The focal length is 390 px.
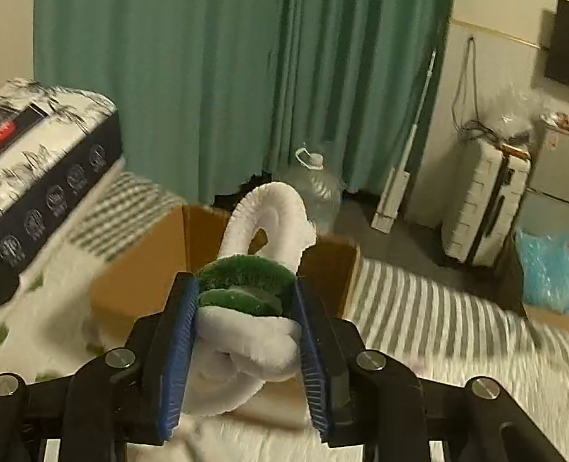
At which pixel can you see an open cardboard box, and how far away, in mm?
[145,273], 395 mm

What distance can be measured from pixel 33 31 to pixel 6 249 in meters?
0.843

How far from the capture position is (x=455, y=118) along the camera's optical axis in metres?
1.870

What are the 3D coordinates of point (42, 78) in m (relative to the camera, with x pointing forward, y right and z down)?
(0.756, -0.584, -0.360)

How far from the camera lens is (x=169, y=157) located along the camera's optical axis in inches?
57.41

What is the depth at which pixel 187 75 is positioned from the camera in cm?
137.5

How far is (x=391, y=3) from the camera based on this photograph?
1.762m

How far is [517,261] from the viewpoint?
1404 mm

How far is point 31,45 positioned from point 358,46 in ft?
5.602

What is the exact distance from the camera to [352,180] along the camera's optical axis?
228.0cm

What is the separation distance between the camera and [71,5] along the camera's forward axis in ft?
2.561

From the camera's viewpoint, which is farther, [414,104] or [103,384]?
[414,104]

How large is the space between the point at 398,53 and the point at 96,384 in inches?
85.67

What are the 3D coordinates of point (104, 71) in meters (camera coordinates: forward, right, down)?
(0.994, -0.532, -0.467)

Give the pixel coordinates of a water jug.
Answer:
[318, 184]

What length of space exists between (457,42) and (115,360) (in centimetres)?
211.6

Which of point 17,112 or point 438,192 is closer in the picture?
point 17,112

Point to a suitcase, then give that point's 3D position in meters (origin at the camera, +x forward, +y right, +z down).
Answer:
(485,197), at (1.582, 0.909, -0.125)

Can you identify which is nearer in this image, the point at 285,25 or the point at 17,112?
the point at 17,112

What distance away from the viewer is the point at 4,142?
137 millimetres
